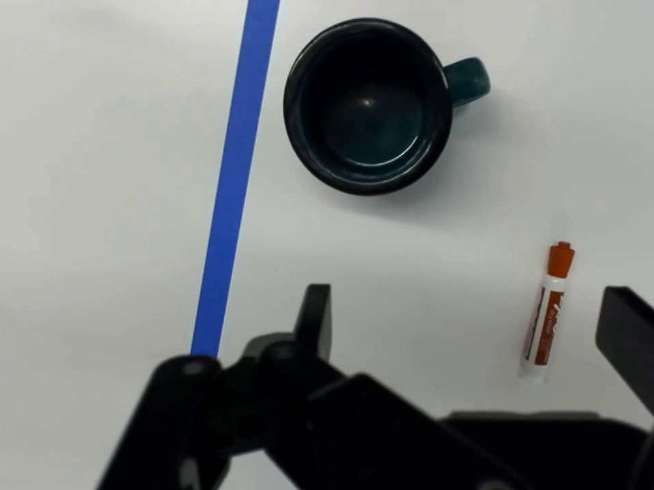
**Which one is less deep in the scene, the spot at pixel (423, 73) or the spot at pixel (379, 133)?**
the spot at pixel (423, 73)

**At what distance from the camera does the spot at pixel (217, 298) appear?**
approx. 43.7 cm

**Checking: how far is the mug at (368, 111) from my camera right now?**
approx. 38.2 cm

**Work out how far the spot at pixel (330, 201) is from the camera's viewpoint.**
approx. 40.8 cm

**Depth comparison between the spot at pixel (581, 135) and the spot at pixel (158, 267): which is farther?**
the spot at pixel (158, 267)

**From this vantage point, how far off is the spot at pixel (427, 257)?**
approx. 40.9 cm

